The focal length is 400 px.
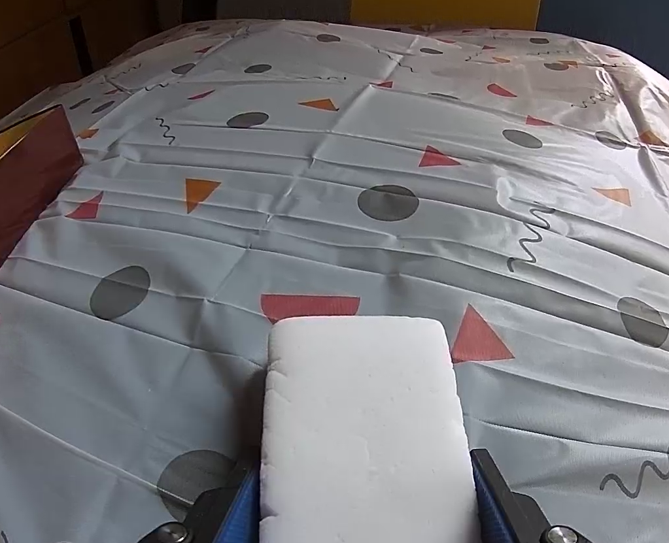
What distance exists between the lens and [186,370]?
135 mm

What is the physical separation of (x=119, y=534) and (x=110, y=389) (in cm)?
5.5

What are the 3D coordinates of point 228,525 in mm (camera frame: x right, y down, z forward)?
(-25, 54, 73)

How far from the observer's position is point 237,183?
8.61 inches

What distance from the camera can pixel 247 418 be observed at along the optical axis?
12.2cm

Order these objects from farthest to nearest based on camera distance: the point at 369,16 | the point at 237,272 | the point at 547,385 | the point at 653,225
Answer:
1. the point at 369,16
2. the point at 653,225
3. the point at 237,272
4. the point at 547,385

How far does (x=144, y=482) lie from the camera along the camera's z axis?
4.13 inches

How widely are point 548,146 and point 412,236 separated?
0.538 ft

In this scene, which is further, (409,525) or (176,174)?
(176,174)

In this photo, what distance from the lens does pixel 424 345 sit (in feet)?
0.39

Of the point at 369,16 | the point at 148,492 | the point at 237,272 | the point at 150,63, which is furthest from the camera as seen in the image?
the point at 369,16

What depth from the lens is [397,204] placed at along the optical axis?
0.20 meters

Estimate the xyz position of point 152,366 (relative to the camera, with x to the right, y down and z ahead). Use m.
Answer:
(-0.069, 0.033, 0.136)

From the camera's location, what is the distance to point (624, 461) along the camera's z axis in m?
0.10

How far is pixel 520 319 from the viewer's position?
148mm

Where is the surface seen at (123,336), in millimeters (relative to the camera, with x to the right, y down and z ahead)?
(-86, 22, 146)

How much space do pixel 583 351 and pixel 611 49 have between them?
56.5 cm

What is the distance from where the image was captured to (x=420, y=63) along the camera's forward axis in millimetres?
423

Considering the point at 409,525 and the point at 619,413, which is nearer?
the point at 409,525

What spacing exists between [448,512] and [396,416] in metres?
0.03

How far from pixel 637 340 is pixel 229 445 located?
0.563ft

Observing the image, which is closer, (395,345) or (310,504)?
(310,504)

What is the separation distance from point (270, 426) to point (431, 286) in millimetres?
90
